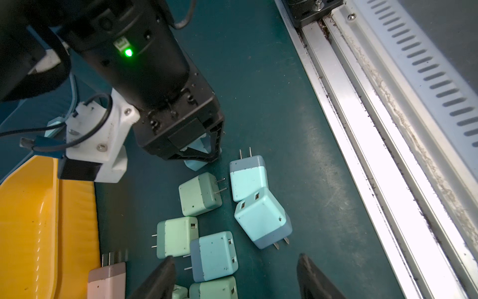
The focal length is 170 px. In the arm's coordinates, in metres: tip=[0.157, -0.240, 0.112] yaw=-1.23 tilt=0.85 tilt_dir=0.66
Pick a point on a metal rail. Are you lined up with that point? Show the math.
Metal rail: at (362, 145)
Spot straight below the gripper: (261, 239)
Offset right in the image ~ 0.109 m
Offset up in the image ~ 0.090 m
Image right, in the arm's axes = (cos(yaw), sin(yaw)) = (cos(-1.23), sin(-1.23)) = (0.334, -0.942)
Image up, in the arm's axes = (-sin(yaw), cos(yaw)) = (0.942, 0.334)
Move = offset right * image right + offset up * image up = 0.109 * (0.334, -0.942) + 0.090 * (0.942, 0.334) = (0.121, -0.073) m
Target = tip + move = (0.157, -0.240) + (0.121, -0.073) = (0.278, -0.313) m
Distance to move = sqrt(0.121**2 + (-0.073)**2) = 0.141 m
Lined up (within 0.02 m)? 0.141 >= 0.02, so no
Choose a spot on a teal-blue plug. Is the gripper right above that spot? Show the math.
Teal-blue plug: at (214, 256)
Spot straight below the gripper: (261, 239)
Offset right in the image ~ -0.052 m
Offset up in the image ~ -0.017 m
Image right, in the arm's axes = (cos(yaw), sin(yaw)) = (cos(-1.23), sin(-1.23)) = (0.334, -0.942)
Image up, in the arm's axes = (-sin(yaw), cos(yaw)) = (0.942, 0.334)
Move = offset right * image right + offset up * image up = -0.052 * (0.334, -0.942) + (-0.017) * (0.942, 0.334) = (-0.033, 0.043) m
Target = tip + move = (0.157, -0.240) + (-0.033, 0.043) = (0.124, -0.197) m
Distance to move = sqrt((-0.033)**2 + 0.043**2) = 0.054 m
Lined up (within 0.02 m)? 0.054 >= 0.02, so no
